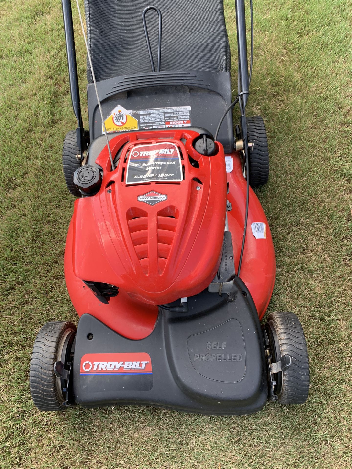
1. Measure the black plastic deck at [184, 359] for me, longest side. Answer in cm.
around 48 centimeters
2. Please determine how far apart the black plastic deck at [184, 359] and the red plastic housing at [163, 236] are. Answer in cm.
around 33 centimeters
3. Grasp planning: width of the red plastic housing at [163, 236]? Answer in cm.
around 48 centimeters
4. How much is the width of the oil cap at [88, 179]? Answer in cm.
around 7 centimeters
